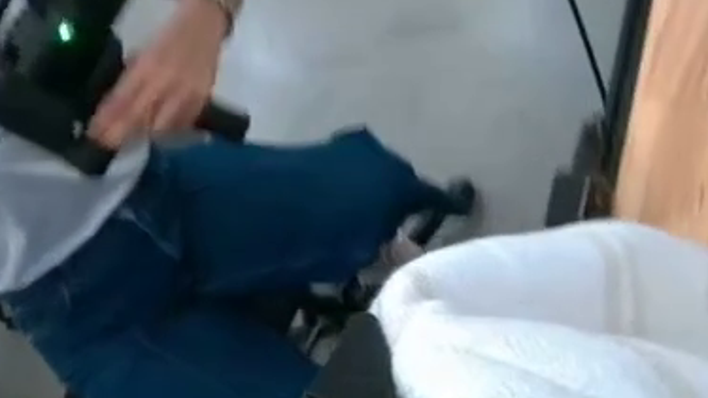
what is distance of pixel <354, 364> to the camera
Report lengths in cm. Round it.
Answer: 8 centimeters
Estimate the distance between the camera and pixel <461, 363>. Report lengths in cm. Round it.
Answer: 8 centimeters
is pixel <308, 36> more distant from the lens than pixel <127, 346>
Write 1 for yes and 0 for no.
Answer: 1
So how far away from us is pixel <654, 55> in this picture? Report lengths in cm. Round it.
Answer: 47 centimeters
So how far away from us is pixel <123, 359> in this picture? Report lengths in cm. Round it.
Answer: 76 centimeters
